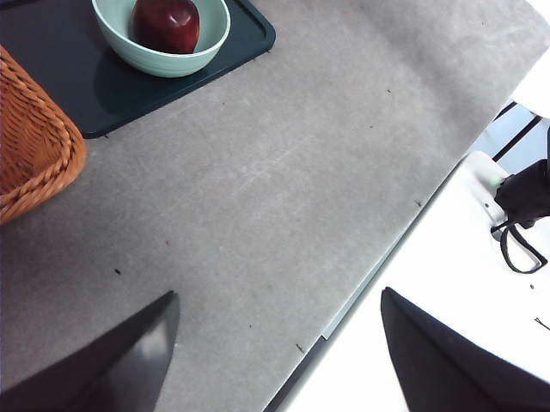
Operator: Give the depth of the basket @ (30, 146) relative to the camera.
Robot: The camera is 28.6 cm from the basket @ (30, 146).
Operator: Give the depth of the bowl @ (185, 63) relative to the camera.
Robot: The camera is 34.6 cm from the bowl @ (185, 63).
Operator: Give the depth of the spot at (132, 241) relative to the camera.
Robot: The camera is 31.5 cm from the spot at (132, 241).
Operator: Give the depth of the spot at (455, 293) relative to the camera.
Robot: The camera is 41.2 cm from the spot at (455, 293).
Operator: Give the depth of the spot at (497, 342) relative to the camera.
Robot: The camera is 40.7 cm from the spot at (497, 342).
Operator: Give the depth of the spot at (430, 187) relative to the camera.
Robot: The camera is 46.4 cm from the spot at (430, 187).
